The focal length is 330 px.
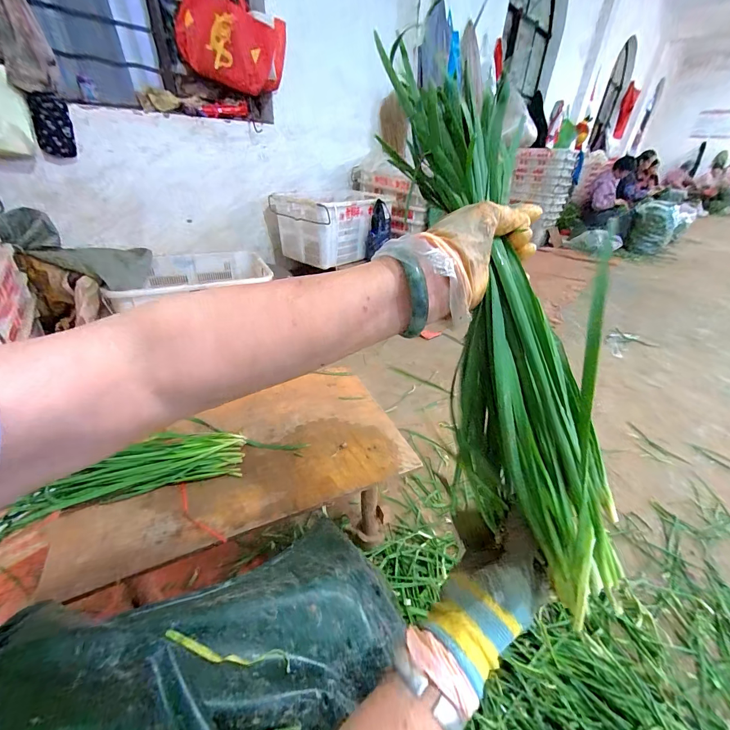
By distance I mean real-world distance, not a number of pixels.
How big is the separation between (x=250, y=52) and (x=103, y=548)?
6.736 ft

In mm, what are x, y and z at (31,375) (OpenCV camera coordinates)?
(-169, 5, 168)

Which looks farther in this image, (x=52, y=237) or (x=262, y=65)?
(x=262, y=65)

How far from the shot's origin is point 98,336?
19.2cm

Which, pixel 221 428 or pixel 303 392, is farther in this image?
pixel 303 392

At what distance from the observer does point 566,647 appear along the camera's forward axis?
0.69 metres

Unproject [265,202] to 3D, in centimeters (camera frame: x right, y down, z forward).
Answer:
(-59.7, -97.9, 197.8)

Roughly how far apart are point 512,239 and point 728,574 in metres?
1.20

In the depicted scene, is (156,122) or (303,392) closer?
(303,392)

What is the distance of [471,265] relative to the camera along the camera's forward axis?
0.23 meters

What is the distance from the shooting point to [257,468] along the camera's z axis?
2.129 feet

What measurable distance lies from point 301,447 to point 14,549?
77.9 cm

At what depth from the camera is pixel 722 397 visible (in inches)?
61.75

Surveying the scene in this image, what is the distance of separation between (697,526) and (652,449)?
12.47 inches

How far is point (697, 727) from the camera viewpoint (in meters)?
0.62

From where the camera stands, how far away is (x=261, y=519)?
56.6cm

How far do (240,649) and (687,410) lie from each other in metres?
1.89

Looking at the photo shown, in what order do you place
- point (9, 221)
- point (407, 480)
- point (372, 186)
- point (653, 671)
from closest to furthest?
point (653, 671), point (407, 480), point (9, 221), point (372, 186)

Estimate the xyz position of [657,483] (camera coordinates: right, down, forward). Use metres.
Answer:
(0.993, 0.399, 1.139)

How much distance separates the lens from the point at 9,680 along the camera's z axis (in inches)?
8.39

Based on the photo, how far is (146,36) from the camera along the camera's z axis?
1368 millimetres

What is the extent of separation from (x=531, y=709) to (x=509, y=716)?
0.04 meters

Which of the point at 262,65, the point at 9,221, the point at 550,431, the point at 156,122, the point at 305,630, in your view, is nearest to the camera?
the point at 550,431
